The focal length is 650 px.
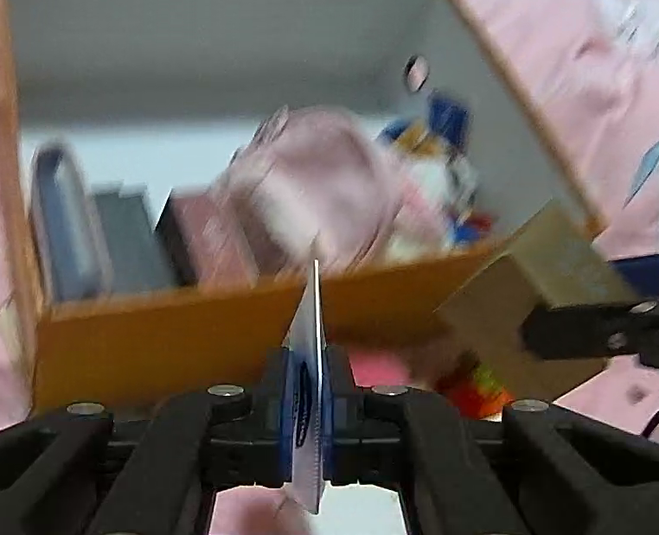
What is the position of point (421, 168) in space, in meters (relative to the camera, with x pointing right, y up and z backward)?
(0.057, 0.061, -0.393)

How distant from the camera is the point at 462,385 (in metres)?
0.356

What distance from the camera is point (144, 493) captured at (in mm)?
72

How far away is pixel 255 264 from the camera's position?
27.5 centimetres

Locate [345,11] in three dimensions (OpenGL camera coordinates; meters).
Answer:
(0.011, 0.172, -0.411)

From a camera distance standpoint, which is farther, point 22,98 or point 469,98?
point 469,98

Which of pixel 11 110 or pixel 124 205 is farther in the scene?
pixel 124 205

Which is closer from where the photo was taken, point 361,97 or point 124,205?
point 124,205

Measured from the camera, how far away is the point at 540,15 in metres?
0.484

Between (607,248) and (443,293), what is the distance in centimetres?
16.8

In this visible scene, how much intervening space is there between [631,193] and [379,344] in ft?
0.709

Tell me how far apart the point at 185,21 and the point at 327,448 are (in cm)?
33.5

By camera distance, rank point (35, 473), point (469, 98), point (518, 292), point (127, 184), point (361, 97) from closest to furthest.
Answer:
point (35, 473), point (518, 292), point (127, 184), point (469, 98), point (361, 97)

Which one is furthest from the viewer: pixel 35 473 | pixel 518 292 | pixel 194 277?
pixel 194 277

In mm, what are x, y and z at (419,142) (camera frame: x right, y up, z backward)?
(57, 78, -398)

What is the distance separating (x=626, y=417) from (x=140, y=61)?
0.382m

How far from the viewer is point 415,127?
0.404m

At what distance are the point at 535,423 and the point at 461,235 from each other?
11.91 inches

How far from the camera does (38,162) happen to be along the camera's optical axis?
239mm

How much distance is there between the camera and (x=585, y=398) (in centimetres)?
38.3

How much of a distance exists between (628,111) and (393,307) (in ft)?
0.859

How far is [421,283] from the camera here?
0.289 metres

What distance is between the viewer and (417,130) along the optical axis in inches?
15.81
